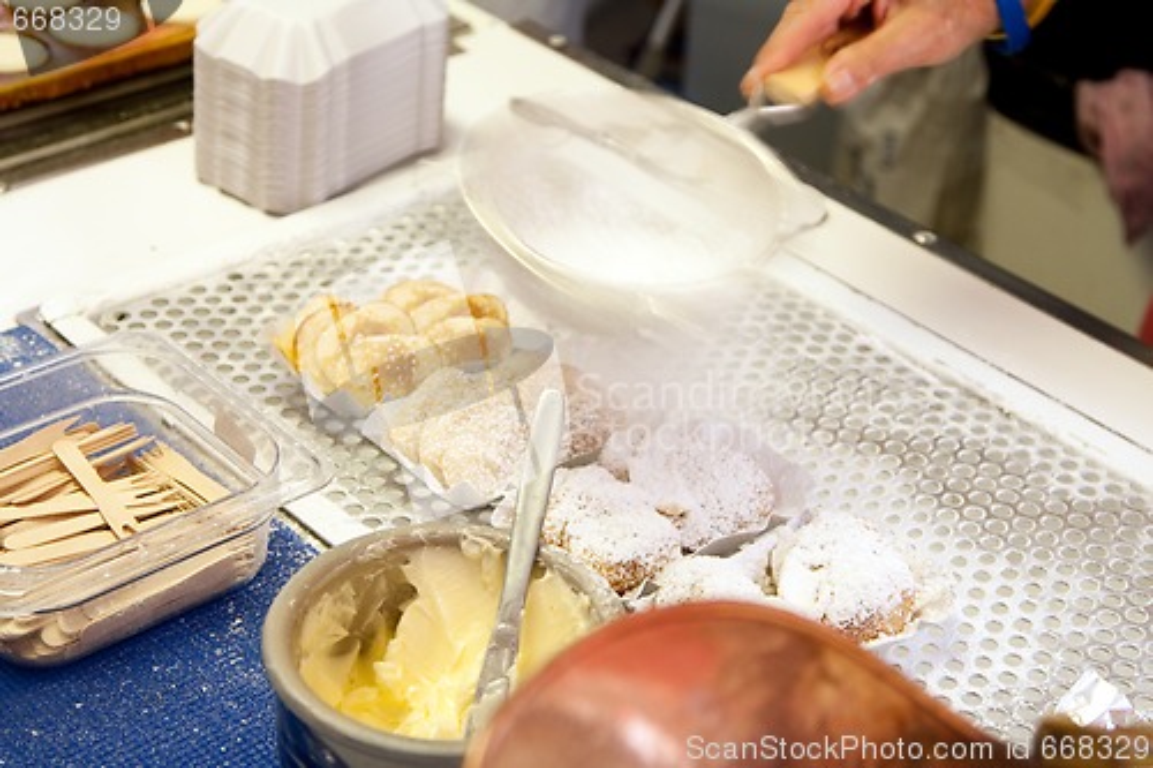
What is the direct line distance between pixel [252, 340] and the golden brown pastry at [393, 337], in metres?
Answer:
0.10 meters
I'd like the distance from the camera to the yellow butter at [430, 640]. Measure in metres.
Answer:
1.07 meters
How far from the camera would you say pixel [764, 215] is, in metres?
Answer:
1.48 meters
Which is the more distant of the bowl of butter at [409, 640] and the golden brown pastry at [393, 337]?
Answer:
the golden brown pastry
What depth would a depth sensor at the camera report for pixel [252, 340], in metres?
Answer:
1.39 meters
Let me know whether pixel [388, 261] is farther from the camera than 3.5 meters.
Answer:
no
